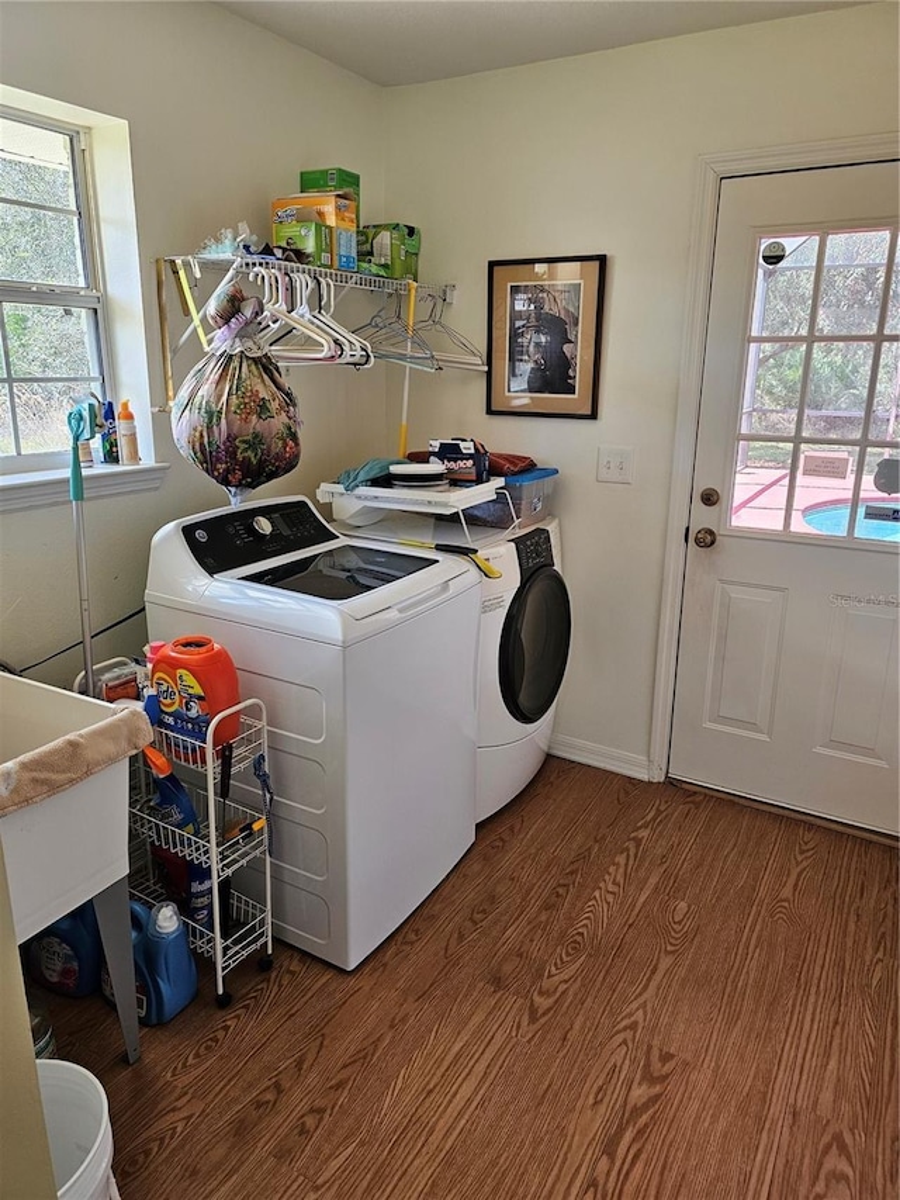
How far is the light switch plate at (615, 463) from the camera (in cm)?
266.0
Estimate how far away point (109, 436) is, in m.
2.178
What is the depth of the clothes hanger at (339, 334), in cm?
186.3
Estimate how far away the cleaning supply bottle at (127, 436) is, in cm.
217.0
